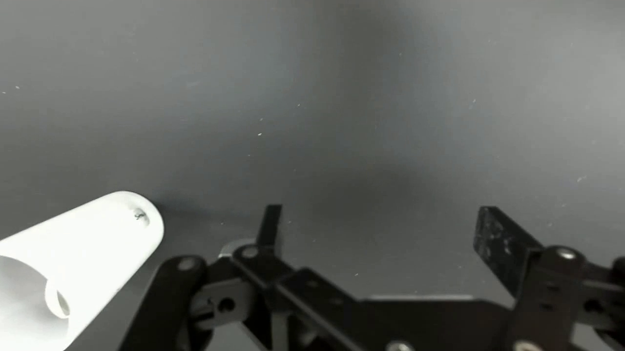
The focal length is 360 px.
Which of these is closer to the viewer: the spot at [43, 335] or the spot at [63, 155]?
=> The spot at [43, 335]
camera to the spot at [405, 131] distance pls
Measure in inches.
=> 11.7 in
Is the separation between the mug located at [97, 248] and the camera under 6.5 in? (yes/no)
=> No
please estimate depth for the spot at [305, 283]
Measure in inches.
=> 3.7 in
